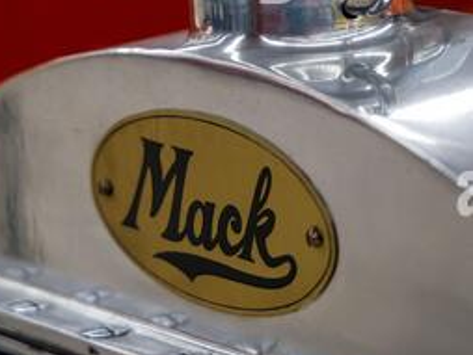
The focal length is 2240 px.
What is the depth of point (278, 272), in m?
0.681
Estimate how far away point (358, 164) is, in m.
0.651
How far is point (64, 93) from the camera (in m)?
0.733
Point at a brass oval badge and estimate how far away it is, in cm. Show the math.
Position in the image: (215, 212)
Endpoints: (101, 144), (328, 281)
Size in pixels = sqrt((328 - 101)^2 + (281 - 144)^2) = 265 px
Actual size ≈ 8.2 cm
Depth = focal length * actual size / size in pixels = 2240 * 8.2 / 265 = 69.3 cm
